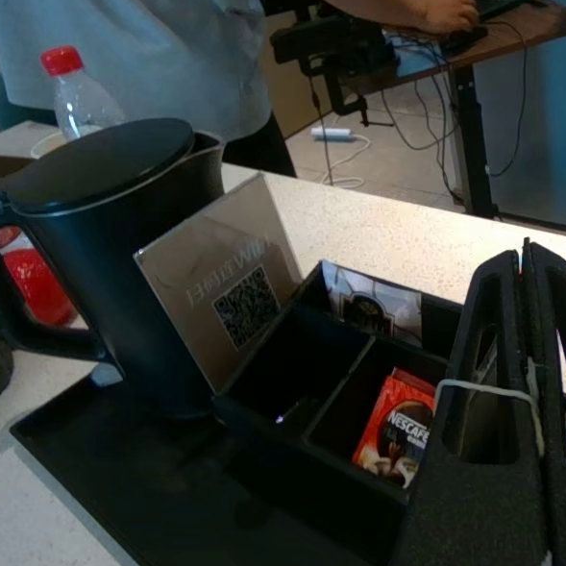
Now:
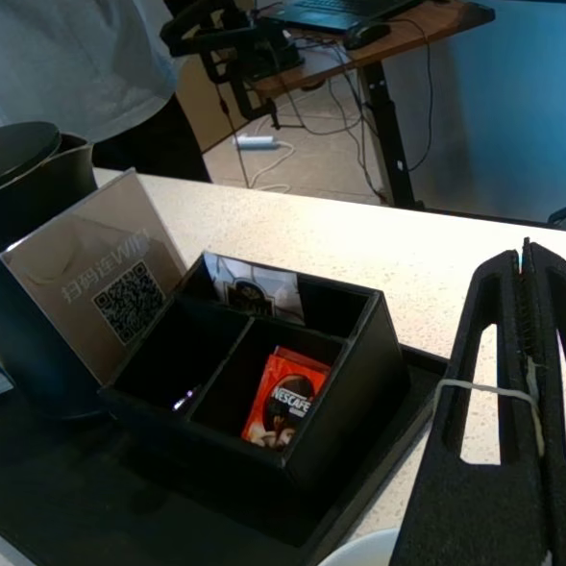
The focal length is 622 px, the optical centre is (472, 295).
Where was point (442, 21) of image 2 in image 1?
[540, 26]
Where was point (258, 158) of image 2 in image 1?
[335, 149]
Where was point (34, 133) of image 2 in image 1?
[170, 131]
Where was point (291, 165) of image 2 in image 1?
[366, 159]
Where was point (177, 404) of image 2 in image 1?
[282, 416]
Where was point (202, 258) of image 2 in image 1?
[319, 267]
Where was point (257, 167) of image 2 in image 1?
[332, 159]
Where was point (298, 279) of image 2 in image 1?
[422, 299]
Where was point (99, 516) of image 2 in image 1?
[204, 524]
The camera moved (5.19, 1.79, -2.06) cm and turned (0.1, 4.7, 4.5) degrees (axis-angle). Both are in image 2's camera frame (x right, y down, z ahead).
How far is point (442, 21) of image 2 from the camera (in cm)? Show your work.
Same point in image 1: (540, 26)
Lens distortion: small
With the camera's turn undone = (540, 26) rotated by (-0.1, -4.7, -4.5) degrees = (468, 26)
Shift in x = 468 - 442 = 26 px
Pixels from centre = 468 - 472 = -4 px
Depth = (focal length × move right - pixels from centre × move ahead) / shift = (622 × 5.19 - (-4) × (-2.06)) / 26 = (3228.18 - 8.24) / 26 = 3219.94 / 26 = 123.8 cm
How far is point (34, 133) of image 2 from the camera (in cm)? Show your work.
Same point in image 1: (170, 131)
Lens distortion: too large to triangulate
Depth ≈ 42.0 cm
